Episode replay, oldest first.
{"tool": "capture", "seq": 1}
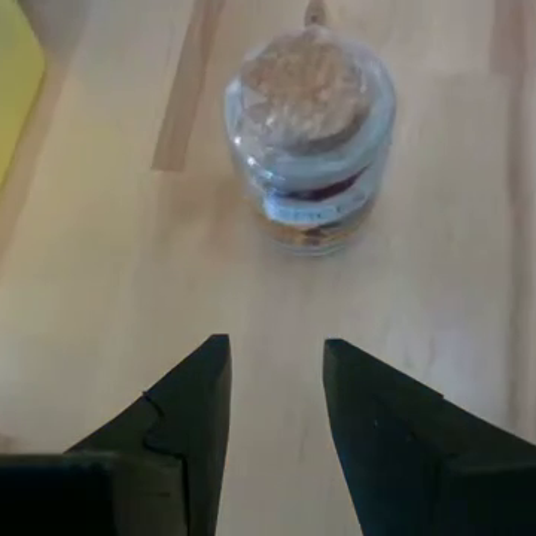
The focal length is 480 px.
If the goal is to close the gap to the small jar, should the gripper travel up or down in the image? up
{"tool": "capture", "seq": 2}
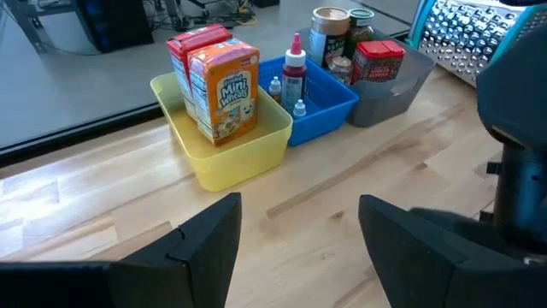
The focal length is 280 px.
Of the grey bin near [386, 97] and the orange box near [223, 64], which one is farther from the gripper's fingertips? the grey bin
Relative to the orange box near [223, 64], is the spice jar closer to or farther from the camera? farther
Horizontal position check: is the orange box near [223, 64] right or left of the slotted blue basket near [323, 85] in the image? left
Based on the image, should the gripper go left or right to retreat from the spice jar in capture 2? left
